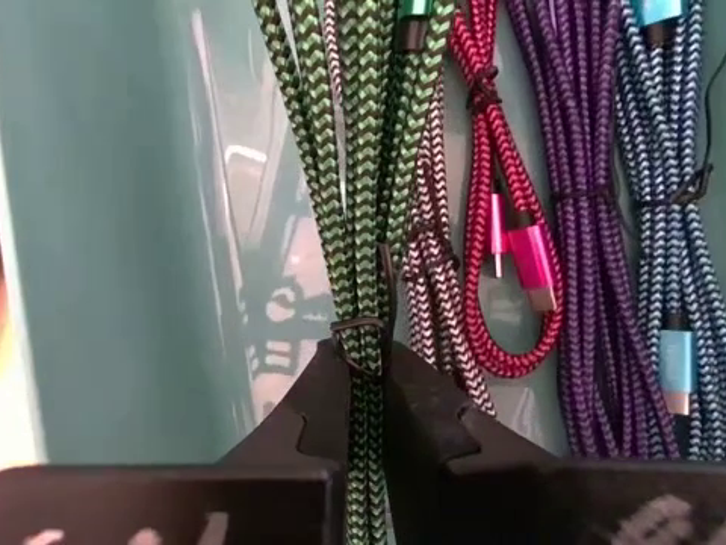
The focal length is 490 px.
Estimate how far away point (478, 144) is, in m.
0.140
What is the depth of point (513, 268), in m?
0.145
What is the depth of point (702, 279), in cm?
13.0
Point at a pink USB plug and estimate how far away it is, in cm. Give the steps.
Location: (527, 242)
Opposite edges: (518, 212), (546, 311)
Span in the image = sqrt((546 - 518)^2 + (311 - 212)^2) = 103 px
True span ≈ 2.9 cm
Depth = focal length * true span / span in the image = 490 * 2.9 / 103 = 13.8 cm
